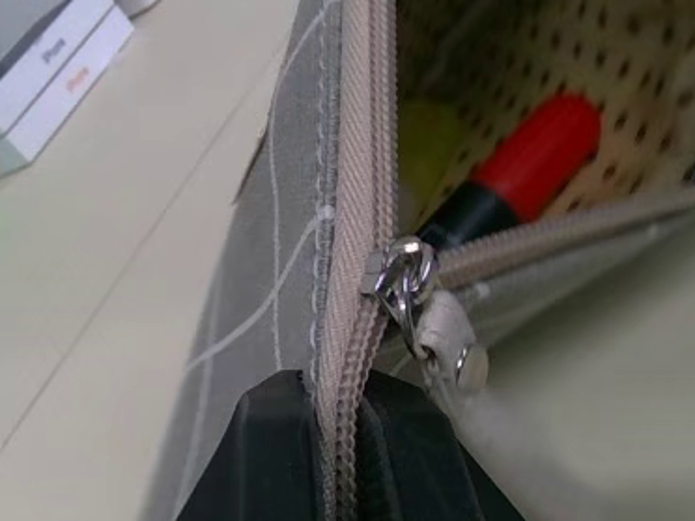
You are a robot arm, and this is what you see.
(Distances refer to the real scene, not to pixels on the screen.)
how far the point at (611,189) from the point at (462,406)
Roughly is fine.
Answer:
9 cm
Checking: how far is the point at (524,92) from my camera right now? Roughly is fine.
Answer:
20 cm
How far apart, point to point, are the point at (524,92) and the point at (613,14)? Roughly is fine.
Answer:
3 cm
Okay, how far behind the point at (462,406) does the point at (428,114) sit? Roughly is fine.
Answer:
13 cm
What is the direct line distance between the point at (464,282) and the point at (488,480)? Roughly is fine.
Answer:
3 cm
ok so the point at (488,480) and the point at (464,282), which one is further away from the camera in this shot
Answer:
The point at (464,282)
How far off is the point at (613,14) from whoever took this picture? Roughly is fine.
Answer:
19 cm
